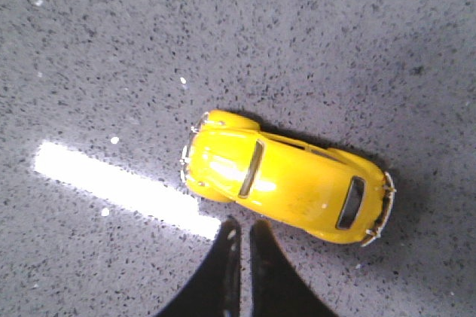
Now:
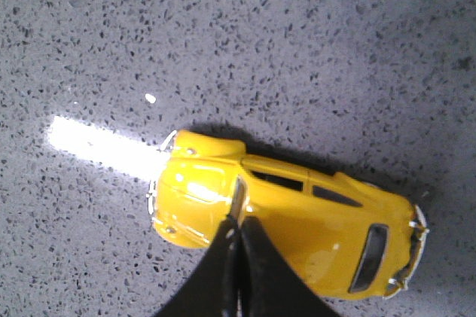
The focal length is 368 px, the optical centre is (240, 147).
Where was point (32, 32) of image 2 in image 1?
[97, 33]
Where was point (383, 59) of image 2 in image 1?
[361, 65]
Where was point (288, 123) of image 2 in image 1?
[290, 109]
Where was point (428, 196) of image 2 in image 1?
[393, 168]
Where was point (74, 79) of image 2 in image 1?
[126, 70]
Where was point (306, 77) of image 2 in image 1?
[304, 76]
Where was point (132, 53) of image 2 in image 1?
[174, 53]
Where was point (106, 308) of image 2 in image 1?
[134, 256]
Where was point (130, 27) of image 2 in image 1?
[174, 34]
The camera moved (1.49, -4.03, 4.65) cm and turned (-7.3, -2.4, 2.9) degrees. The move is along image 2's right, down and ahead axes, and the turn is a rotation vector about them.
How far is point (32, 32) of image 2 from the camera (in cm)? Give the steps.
Match in image 1: (97, 33)
Lens distortion: small
Corrected for the turn = (97, 33) rotated by (7.3, 2.4, -2.9) degrees = (101, -11)
Parallax in x = 101 - 32 = 69 px
Pixels from centre = 101 - 240 = -139 px
Depth = (focal length * move right - pixels from centre * move ahead) / parallax = (368 * 1.49 - (-139) * 4.65) / 69 = (548.32 - (-646.35)) / 69 = 1194.67 / 69 = 17.3 cm
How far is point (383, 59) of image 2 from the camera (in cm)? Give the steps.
Match in image 1: (361, 65)
Lens distortion: small
Corrected for the turn = (361, 65) rotated by (7.3, 2.4, -2.9) degrees = (378, 6)
Parallax in y = 6 - 59 = -53 px
Pixels from centre = 6 - 147 = -141 px
Depth = (focal length * move down - pixels from centre * move ahead) / parallax = (368 * (-4.03) - (-141) * 4.65) / (-53) = (-1483.04 - (-655.65)) / (-53) = -827.39 / (-53) = 15.6 cm
